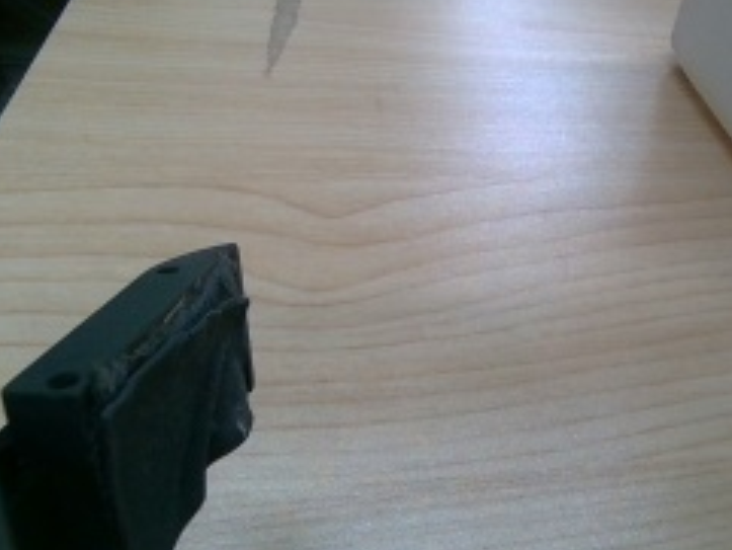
[request] Give me the depth of point (x=697, y=460).
[reply] about 12.4 centimeters
[request] At what distance from the camera does point (x=320, y=262) appear?
[reply] about 16.0 centimeters
[request] How far back from the lens is point (x=687, y=445)?
[reply] about 12.6 centimeters
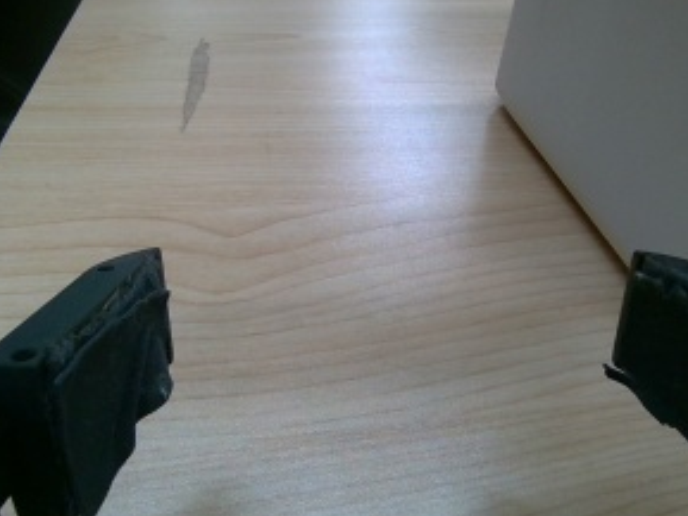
[request] Give me the depth of point (x=391, y=414).
[reply] about 12.9 centimeters
[request] At what distance from the camera does point (x=489, y=120) appear?
[reply] about 23.8 centimeters
[request] How far back from the lens is point (x=79, y=51)?
[reply] about 26.2 centimeters
